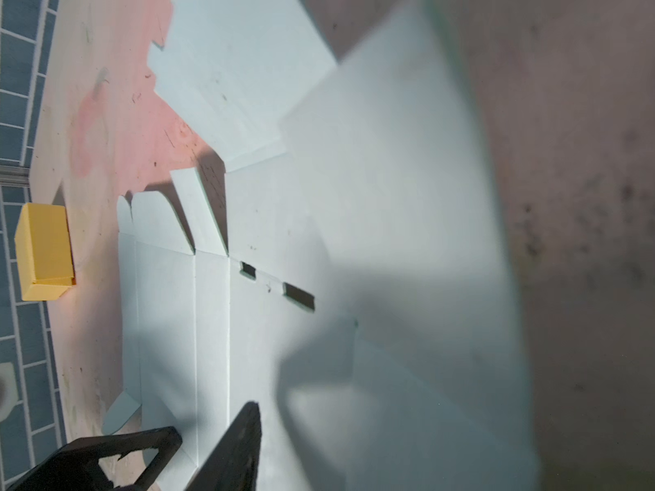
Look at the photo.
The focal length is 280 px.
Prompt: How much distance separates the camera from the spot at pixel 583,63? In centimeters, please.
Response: 6.6 centimetres

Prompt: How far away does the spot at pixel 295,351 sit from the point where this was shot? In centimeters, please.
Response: 11.9 centimetres

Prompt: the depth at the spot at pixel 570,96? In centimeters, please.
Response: 6.7 centimetres

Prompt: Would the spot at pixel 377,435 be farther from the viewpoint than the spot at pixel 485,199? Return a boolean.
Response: true

